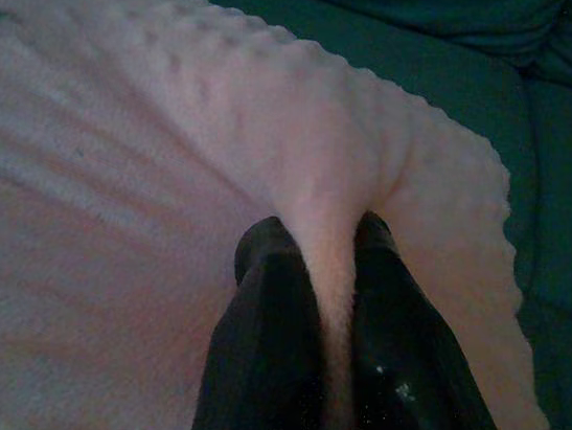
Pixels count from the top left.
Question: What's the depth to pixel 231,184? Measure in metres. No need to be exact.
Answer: around 0.11 m

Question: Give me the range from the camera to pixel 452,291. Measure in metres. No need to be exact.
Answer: around 0.11 m

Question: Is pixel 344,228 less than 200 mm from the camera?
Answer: yes

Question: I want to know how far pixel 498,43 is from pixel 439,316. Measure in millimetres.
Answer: around 437 mm

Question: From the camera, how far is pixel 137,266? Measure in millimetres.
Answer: around 92 mm

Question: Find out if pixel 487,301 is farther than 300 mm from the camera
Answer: no

